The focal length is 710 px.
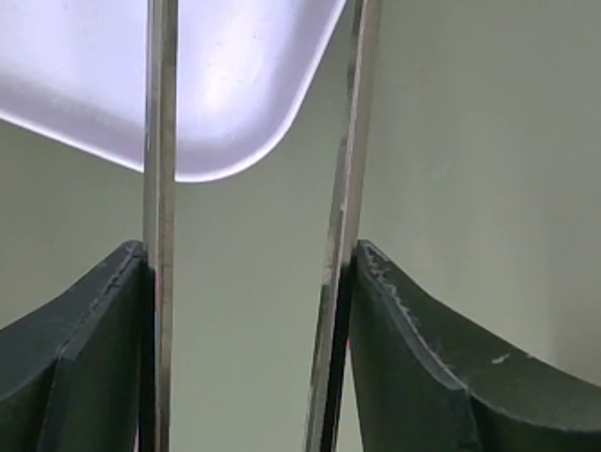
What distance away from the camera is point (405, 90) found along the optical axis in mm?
221

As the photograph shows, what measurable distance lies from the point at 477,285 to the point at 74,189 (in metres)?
0.139

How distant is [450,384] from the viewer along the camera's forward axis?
79mm

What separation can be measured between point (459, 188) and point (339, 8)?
0.237 ft

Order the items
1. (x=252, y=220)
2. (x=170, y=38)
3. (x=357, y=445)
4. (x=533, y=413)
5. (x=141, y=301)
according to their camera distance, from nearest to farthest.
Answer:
(x=533, y=413) → (x=141, y=301) → (x=170, y=38) → (x=252, y=220) → (x=357, y=445)

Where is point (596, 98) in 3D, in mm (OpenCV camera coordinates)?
(93, -40, 225)

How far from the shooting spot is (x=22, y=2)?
20.2 centimetres

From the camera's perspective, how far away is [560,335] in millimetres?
254

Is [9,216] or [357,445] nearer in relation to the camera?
[9,216]

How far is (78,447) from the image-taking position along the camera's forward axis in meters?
0.088

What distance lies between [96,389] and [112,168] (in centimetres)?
13.6

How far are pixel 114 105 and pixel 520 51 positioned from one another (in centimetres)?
12.7

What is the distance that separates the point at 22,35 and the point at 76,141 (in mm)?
37

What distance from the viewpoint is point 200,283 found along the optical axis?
23.9 centimetres

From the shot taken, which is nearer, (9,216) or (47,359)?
(47,359)

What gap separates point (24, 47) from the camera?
206 millimetres

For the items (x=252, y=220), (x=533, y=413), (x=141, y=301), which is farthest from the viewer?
(x=252, y=220)

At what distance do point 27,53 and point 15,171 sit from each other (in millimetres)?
40

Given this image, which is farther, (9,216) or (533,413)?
(9,216)

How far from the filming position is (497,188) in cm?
23.4

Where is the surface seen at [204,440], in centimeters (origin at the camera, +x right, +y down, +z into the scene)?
(-3.6, 7.8, 26.1)

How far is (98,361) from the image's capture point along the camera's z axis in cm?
9.9

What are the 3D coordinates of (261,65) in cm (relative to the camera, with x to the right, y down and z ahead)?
(-1.2, -4.9, 21.2)
